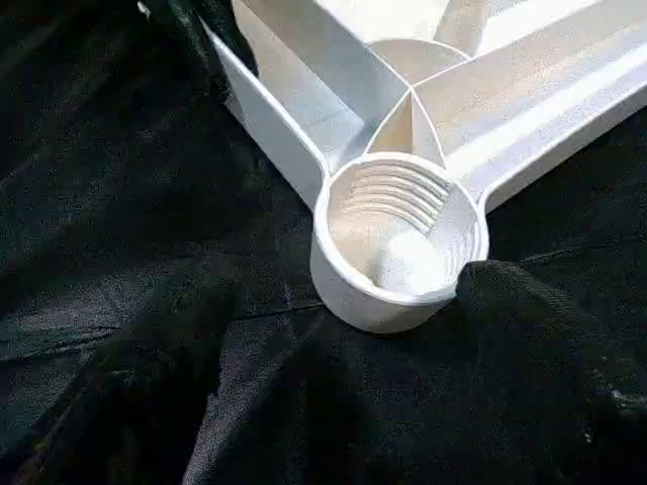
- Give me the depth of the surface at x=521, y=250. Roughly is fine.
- 0.17 m.
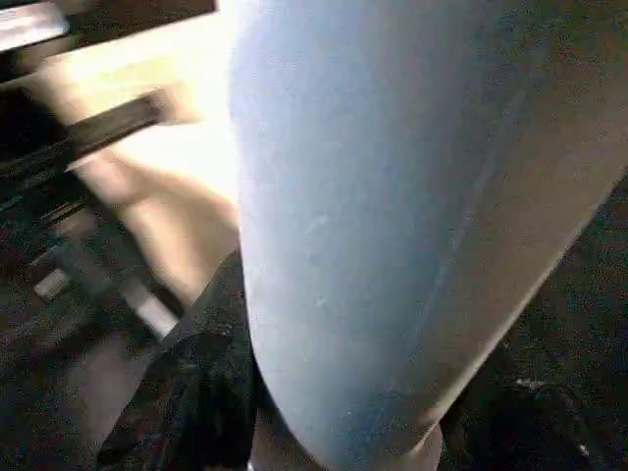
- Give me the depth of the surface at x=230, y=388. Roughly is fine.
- 0.07 m.
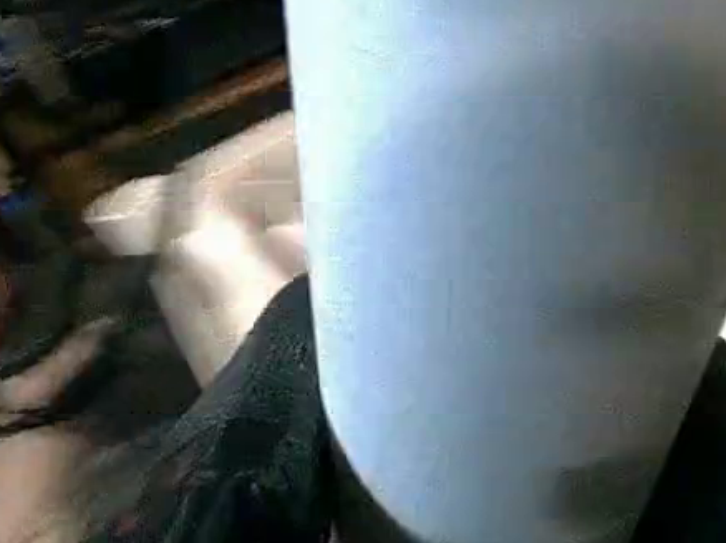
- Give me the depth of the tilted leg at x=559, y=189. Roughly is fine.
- 0.04 m.
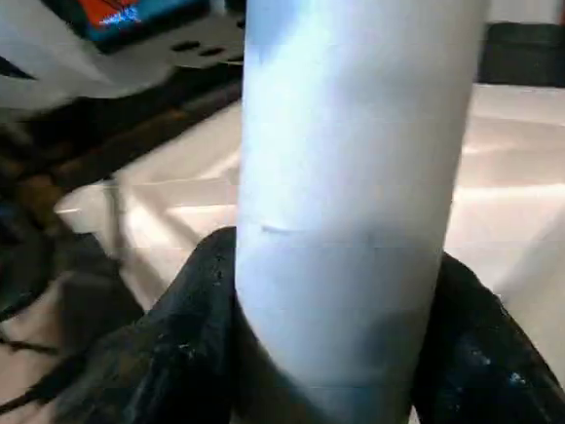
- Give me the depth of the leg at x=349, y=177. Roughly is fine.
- 0.06 m.
